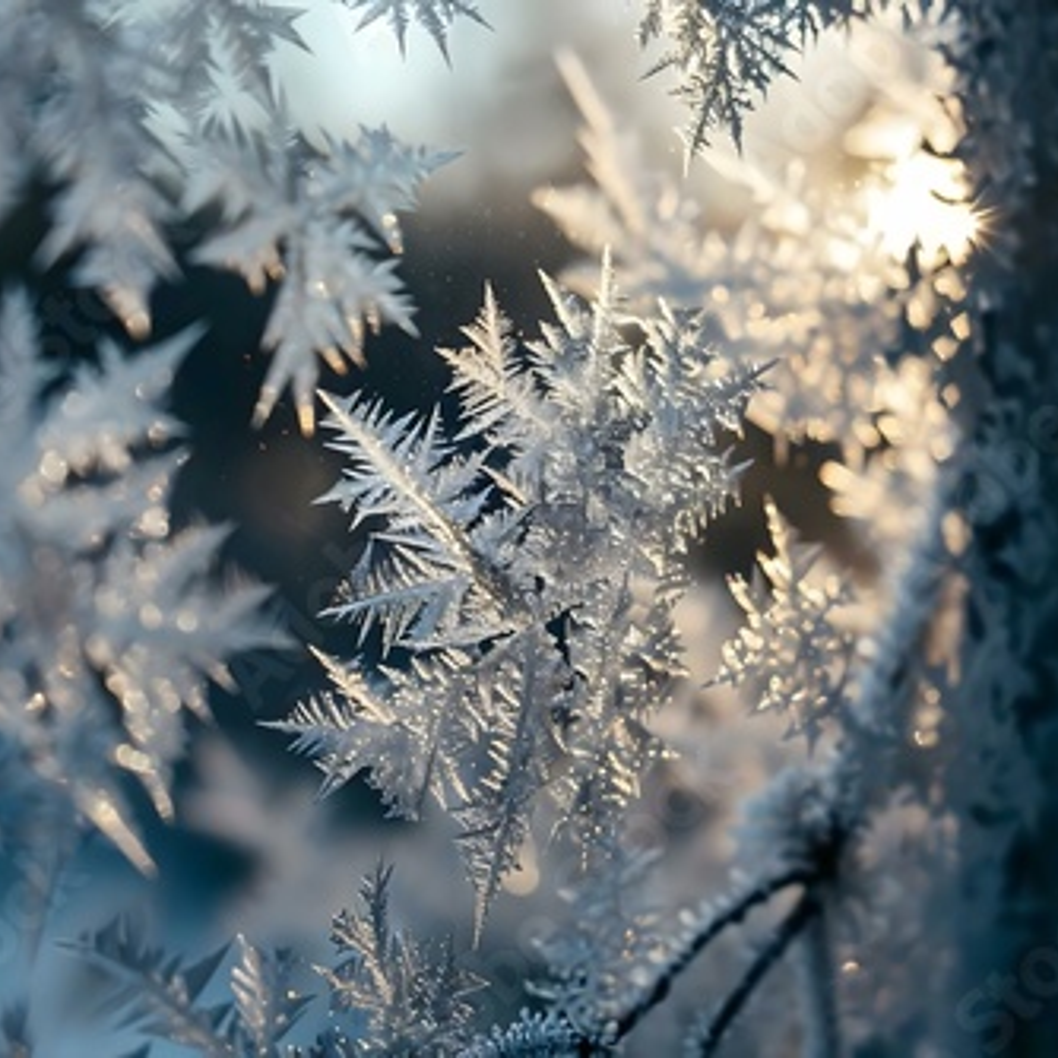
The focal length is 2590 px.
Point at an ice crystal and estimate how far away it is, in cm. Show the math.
Position in the image: (527, 571)
Endpoints: (476, 920), (609, 267)
Apparent size = sqrt((609 - 476)**2 + (920 - 267)**2) = 666 px
Actual size ~ 4.3 cm
Depth = focal length * actual size / apparent size = 2590 * 4.3 / 666 = 16.7 cm
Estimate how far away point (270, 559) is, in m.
0.161
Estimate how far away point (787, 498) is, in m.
0.169
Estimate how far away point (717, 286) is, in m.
0.170
